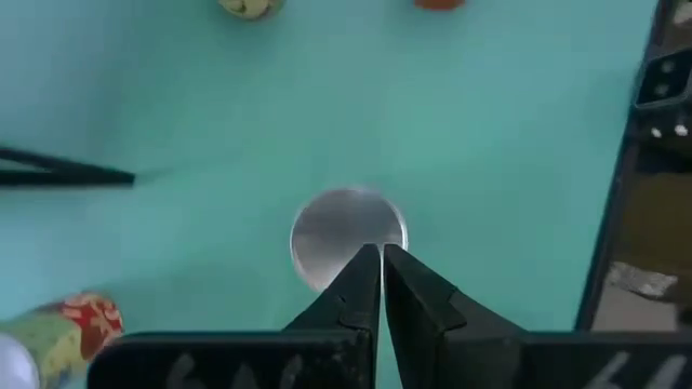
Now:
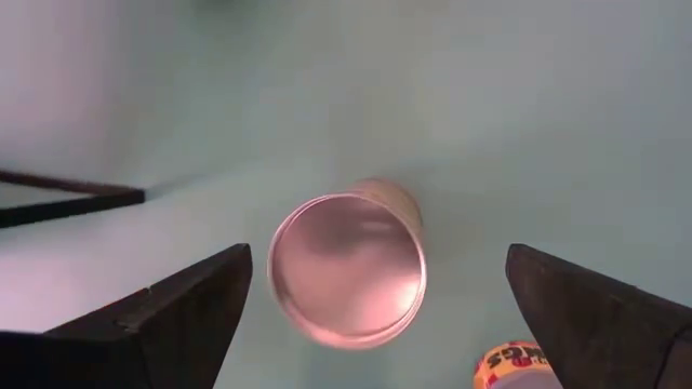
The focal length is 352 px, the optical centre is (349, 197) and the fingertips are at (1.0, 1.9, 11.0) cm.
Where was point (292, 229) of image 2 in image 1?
[306, 217]
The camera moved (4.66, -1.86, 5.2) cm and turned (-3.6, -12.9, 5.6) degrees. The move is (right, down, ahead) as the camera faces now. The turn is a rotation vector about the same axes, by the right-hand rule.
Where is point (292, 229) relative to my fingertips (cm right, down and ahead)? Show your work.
In image 1: (306, 217)
Lens distortion: small
Corrected for the turn = (306, 217) rotated by (3.6, 12.9, -5.6) degrees = (387, 195)
Parallax in x = 387 - 292 = 95 px
Pixels from centre = 387 - 349 = 38 px
Depth = (focal length * move right - pixels from centre * move ahead) / parallax = (352 * 4.66 - 38 * 5.2) / 95 = (1640.32 - 197.6) / 95 = 1442.72 / 95 = 15.2 cm
Right of the camera = (x - centre x) * depth / focal length = (292 - 349) * 15.2 / 352 = -2.5 cm
Down from the camera = (y - centre y) * depth / focal length = (229 - 197) * 15.2 / 352 = 1.4 cm
From the fingertips = (right, down, depth) - fingertips = (-2.5, 1.4, 15.2) - (1.0, 1.9, 11.0) = (-3.5, -0.5, 4.2) cm
Between the fingers? no
